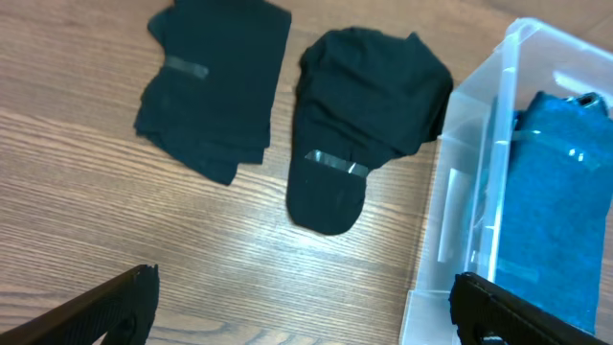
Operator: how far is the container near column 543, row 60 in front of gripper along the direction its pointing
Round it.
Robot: 30 centimeters
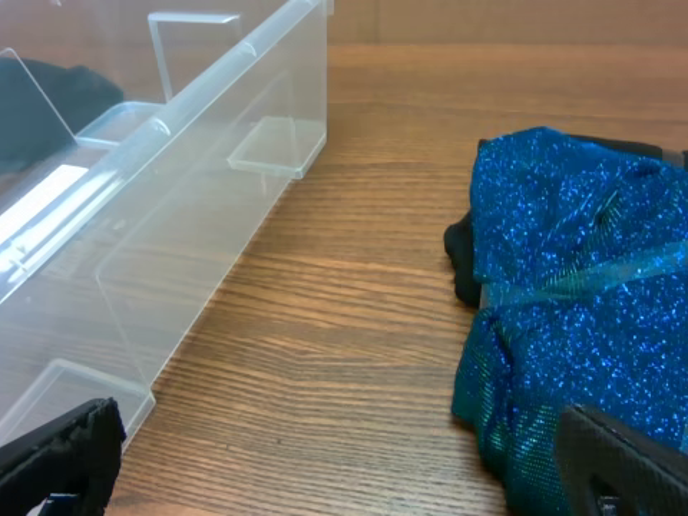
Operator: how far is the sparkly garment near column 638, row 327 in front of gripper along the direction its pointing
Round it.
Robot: 8 centimeters
